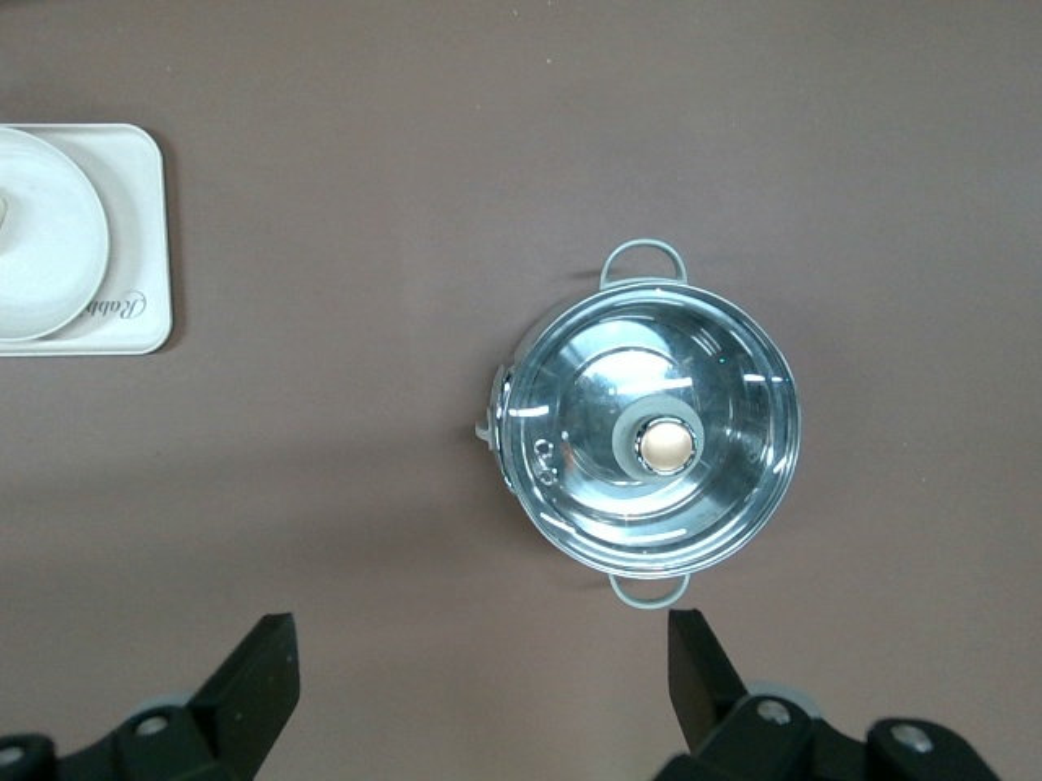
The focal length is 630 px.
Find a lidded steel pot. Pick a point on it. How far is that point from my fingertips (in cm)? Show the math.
Where the fingertips would meet: at (483, 622), depth ≈ 16.4 cm
Lidded steel pot: at (652, 430), depth ≈ 45.7 cm
Ahead = object depth − fingertip depth = 45.7 − 16.4 = 29.3 cm
Right of the fingertips ≈ 10.3 cm
Down from the fingertips ≈ -3.3 cm
Total distance = √(ahead² + right² + down²) = √(29.3² + 10.3² + (-3.3)²) = 31.2 cm
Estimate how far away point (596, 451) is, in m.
0.58
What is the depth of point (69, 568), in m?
0.64
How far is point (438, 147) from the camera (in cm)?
61.2
